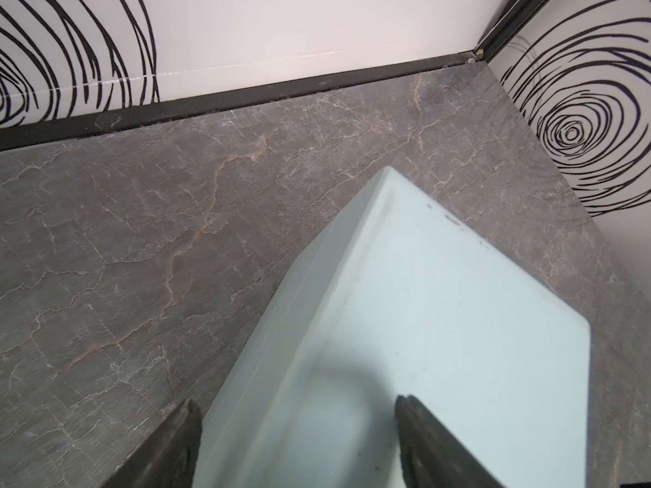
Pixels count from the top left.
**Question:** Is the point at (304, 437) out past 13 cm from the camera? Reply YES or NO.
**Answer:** NO

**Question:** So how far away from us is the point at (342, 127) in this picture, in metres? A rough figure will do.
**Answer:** Around 0.37 m.

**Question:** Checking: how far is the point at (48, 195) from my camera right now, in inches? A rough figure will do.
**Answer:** Its depth is about 8 in.

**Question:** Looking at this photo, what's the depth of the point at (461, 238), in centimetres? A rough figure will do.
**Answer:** Looks like 14 cm.

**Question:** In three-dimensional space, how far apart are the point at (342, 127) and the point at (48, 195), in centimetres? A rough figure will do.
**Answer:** Looks like 31 cm.

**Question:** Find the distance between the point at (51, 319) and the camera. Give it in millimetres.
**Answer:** The point at (51, 319) sits about 189 mm away.

